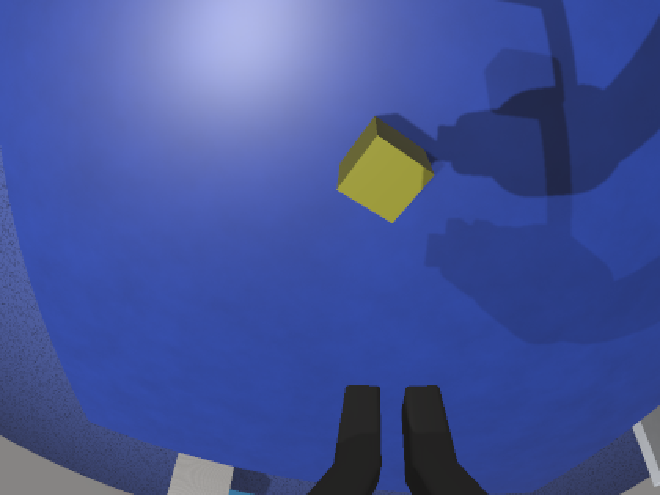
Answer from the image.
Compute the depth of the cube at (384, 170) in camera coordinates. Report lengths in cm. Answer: 20.3cm or so.
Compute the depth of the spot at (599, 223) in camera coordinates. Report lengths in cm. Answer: 25.1cm or so.
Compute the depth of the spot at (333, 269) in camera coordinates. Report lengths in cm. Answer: 29.6cm or so.
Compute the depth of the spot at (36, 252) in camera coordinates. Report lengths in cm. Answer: 30.9cm or so.
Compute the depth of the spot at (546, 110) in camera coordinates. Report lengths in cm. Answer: 20.8cm or so.
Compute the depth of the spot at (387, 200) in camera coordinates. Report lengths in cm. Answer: 21.4cm or so.
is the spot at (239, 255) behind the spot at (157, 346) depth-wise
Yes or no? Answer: no
